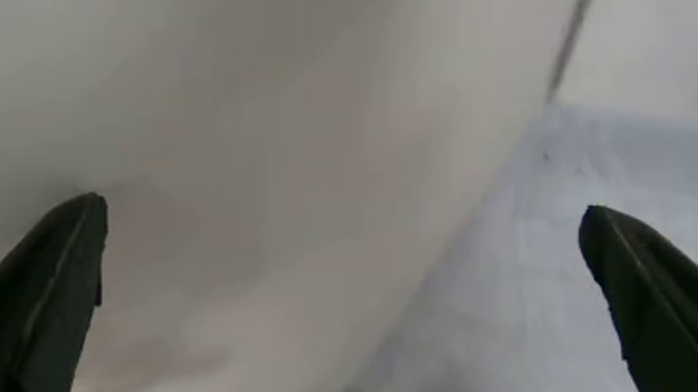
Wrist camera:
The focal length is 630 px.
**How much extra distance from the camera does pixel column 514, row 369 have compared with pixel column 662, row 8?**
approximately 221 mm

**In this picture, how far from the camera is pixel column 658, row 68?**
approximately 578 mm

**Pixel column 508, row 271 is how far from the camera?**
approximately 752 mm

